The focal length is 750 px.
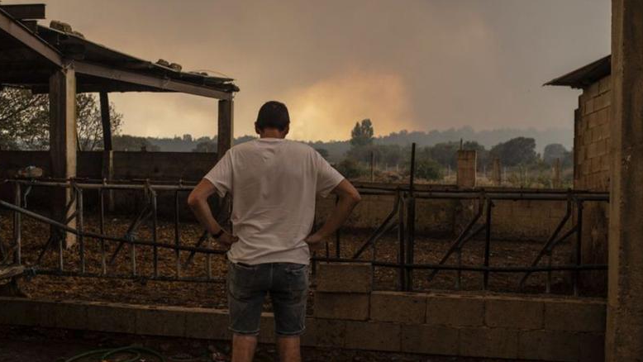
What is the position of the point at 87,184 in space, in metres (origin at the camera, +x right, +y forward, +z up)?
(-2.38, 7.52, -0.04)

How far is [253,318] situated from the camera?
3.98 metres

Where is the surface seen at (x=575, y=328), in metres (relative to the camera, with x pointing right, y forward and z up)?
(1.88, 5.69, -1.10)

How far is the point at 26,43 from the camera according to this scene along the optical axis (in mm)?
11874

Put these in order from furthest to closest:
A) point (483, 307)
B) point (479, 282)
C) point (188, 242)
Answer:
point (188, 242)
point (479, 282)
point (483, 307)

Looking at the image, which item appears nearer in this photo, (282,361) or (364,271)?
(282,361)

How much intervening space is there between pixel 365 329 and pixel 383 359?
0.93 feet

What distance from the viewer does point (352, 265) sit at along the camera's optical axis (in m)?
5.92

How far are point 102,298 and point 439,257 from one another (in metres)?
7.56

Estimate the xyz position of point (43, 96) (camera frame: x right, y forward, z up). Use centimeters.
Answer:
(-1036, 2757, 317)

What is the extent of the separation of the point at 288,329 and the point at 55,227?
4621 mm

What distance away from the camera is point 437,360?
589 centimetres

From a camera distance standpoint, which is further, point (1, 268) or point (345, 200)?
point (1, 268)

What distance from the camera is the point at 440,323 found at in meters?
5.85

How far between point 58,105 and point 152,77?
10.6 ft

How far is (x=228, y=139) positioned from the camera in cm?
1942

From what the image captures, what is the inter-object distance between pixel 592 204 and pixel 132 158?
1084cm

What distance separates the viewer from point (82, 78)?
16207 millimetres

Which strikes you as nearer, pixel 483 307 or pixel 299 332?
pixel 299 332

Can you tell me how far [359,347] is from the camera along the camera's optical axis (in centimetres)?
593

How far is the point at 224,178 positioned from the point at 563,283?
8112mm

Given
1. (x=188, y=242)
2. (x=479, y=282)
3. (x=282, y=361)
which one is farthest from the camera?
(x=188, y=242)

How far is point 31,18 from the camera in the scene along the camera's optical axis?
38.2ft
